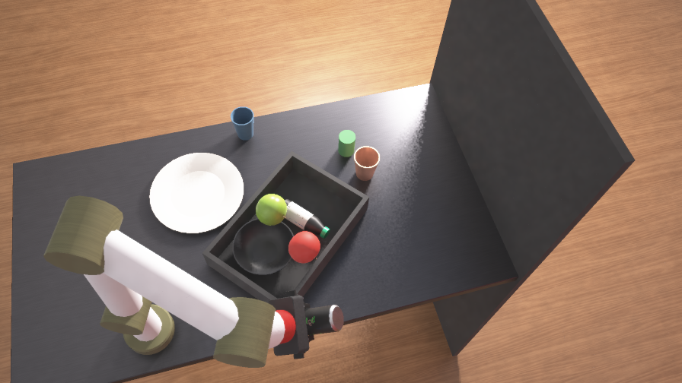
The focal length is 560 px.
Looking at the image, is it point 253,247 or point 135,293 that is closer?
point 135,293

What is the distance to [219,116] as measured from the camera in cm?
277.7

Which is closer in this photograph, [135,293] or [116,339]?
[135,293]

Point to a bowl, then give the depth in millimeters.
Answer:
(262, 247), 1503 millimeters

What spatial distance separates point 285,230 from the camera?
4.911ft

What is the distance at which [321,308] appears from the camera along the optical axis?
3.677 ft

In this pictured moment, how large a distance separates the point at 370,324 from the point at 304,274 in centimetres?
90.3

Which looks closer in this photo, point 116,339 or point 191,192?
point 116,339

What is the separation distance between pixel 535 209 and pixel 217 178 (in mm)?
865

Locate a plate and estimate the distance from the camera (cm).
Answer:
(196, 192), 158.1 cm

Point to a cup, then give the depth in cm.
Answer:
(240, 118), 166.4 cm

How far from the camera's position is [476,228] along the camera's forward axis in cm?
156.3

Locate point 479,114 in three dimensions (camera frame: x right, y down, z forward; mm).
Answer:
(375, -209, 1520)

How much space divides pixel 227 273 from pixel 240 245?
3.66 inches

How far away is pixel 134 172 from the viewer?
1.612m

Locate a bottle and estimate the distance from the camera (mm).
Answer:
(305, 219), 1500 mm

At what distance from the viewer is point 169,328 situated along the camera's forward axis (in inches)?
53.48

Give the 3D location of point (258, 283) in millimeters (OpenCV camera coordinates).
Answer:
(-215, 238, 1458)

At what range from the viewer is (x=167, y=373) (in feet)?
7.099

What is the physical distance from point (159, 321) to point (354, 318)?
476 mm

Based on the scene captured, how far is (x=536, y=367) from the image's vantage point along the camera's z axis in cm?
222.8
